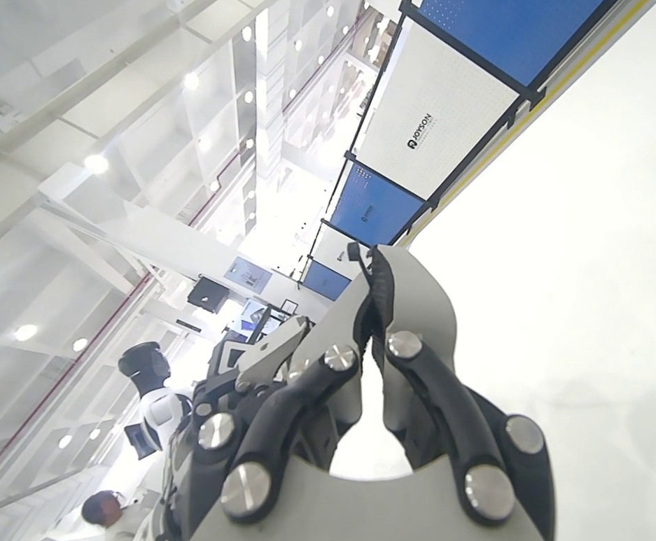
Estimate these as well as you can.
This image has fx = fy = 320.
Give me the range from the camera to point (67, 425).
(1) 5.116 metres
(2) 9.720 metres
(1) 5.116 metres
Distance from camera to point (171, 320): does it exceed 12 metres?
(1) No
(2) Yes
(1) No
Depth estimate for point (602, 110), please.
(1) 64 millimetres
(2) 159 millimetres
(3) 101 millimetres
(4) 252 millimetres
(4) 252 millimetres
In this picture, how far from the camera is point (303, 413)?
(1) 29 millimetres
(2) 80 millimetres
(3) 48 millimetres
(2) 80 millimetres
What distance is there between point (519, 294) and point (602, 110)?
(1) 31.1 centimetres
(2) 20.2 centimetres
(2) 20.2 centimetres
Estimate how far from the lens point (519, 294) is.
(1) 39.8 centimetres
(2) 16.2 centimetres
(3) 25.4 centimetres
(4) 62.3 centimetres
(3) 25.4 centimetres
